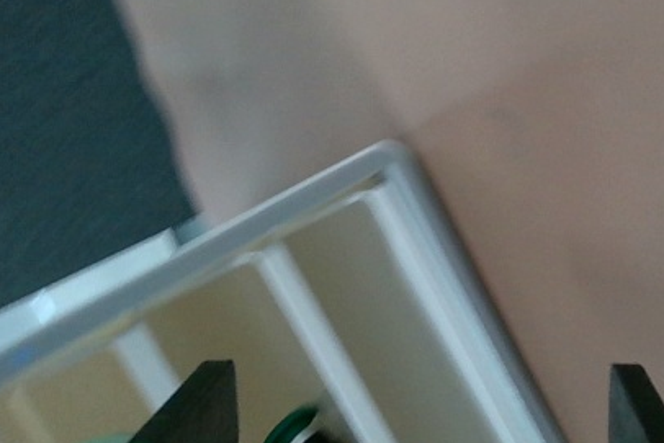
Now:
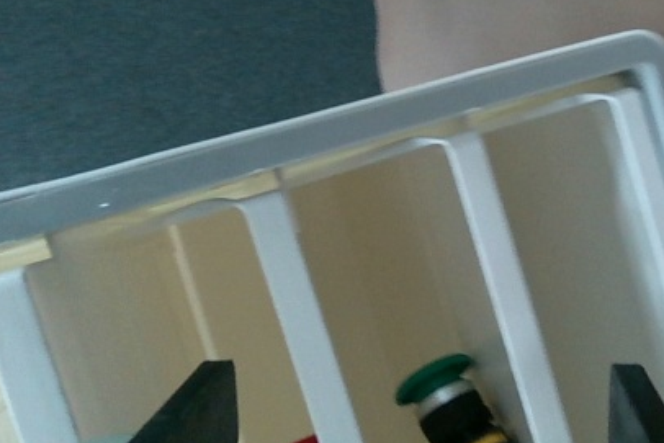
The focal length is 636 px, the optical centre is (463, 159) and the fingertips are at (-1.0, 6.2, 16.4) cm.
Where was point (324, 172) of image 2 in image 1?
[168, 298]
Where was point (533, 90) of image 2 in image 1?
[317, 202]
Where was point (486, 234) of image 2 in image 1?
[303, 313]
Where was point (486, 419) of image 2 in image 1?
out of view
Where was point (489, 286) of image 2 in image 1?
[314, 351]
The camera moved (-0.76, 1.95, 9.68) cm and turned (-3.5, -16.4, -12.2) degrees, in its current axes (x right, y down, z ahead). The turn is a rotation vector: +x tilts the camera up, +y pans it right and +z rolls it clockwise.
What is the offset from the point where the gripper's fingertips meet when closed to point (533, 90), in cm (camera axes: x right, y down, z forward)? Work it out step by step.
In image 1: (317, 202)
Lens distortion: small
Corrected for the turn = (317, 202) rotated by (3.5, 16.4, 12.2) degrees = (499, 151)
Parallax in y = 151 - 90 = 61 px
Pixels from centre = 151 - 159 = -8 px
Depth = (focal length · move down - pixels from centre · move ahead) / parallax = (636 · 1.95 - (-8) · 9.68) / 61 = (1240.2 - (-77.44)) / 61 = 1317.64 / 61 = 21.6 cm
Right of the camera = (x - centre x) · depth / focal length = (533 - 463) · 21.6 / 636 = 2.4 cm
Down from the camera = (y - centre y) · depth / focal length = (90 - 159) · 21.6 / 636 = -2.3 cm
Offset = (right, down, depth) - fingertips = (2.4, -2.3, 21.6) - (-1.0, 6.2, 16.4) = (3.4, -8.5, 5.2) cm
Between the fingers? no
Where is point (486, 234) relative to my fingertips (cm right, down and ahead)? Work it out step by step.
In image 1: (303, 313)
Lens distortion: small
Corrected for the turn = (303, 313) rotated by (3.5, 16.4, 12.2) degrees = (464, 251)
Parallax in x = 464 - 486 = -22 px
Pixels from centre = 464 - 463 = 1 px
Depth = (focal length · move right - pixels from centre · move ahead) / parallax = (636 · (-0.76) - 1 · 9.68) / (-22) = (-483.36 - 9.68) / (-22) = -493.04 / (-22) = 22.4 cm
Right of the camera = (x - centre x) · depth / focal length = (486 - 463) · 22.4 / 636 = 0.8 cm
Down from the camera = (y - centre y) · depth / focal length = (234 - 159) · 22.4 / 636 = 2.6 cm
Offset = (right, down, depth) - fingertips = (0.8, 2.6, 22.4) - (-1.0, 6.2, 16.4) = (1.8, -3.6, 6.0) cm
Between the fingers? no
